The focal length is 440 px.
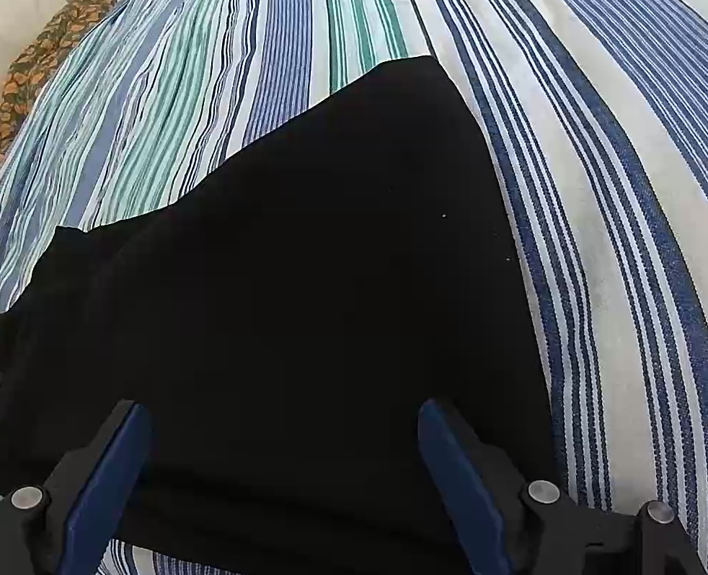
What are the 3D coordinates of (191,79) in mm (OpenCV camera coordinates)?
(-168, -228, 420)

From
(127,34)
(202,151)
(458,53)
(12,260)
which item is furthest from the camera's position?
(127,34)

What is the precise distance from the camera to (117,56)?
71.4 cm

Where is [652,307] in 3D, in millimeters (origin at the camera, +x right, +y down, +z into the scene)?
(83, 5, 102)

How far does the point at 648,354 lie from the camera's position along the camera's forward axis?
0.097 m

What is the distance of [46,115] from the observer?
74.2 cm

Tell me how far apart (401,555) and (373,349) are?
6.4 centimetres

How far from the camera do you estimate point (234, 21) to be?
41.9 centimetres

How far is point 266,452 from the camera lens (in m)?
0.138

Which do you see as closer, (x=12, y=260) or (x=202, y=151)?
(x=202, y=151)

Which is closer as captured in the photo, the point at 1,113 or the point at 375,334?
the point at 375,334

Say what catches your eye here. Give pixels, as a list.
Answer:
- pants (311, 262)

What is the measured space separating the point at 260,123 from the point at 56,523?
0.280 m

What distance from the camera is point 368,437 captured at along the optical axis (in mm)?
127

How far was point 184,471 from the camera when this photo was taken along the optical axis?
146 mm

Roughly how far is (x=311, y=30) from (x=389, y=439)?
12.47 inches

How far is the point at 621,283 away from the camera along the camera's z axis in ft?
0.363
